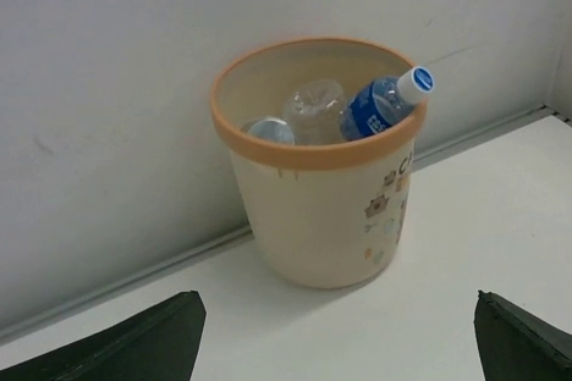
How far to the side of the end effector does the bin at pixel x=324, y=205 lie, in millimeters? Return JSON. Positive means right. -> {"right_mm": -24}
How far to the side of the end effector does the white bottle cap lie, in millimeters? Return JSON. Positive means right. -> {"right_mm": 68}
How far to the side of the end effector does the labelled bottle at pixel x=388, y=99 lie, in millimeters? Return JSON. Positive means right. -> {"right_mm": 43}
How much farther forward along the tool axis is the white bottle cap than the fingertips, in millimeters? Return JSON. -> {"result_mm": 336}
How far in front of the end effector tip, along its axis, is the bin, in millimeters? Return JSON. -> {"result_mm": 283}
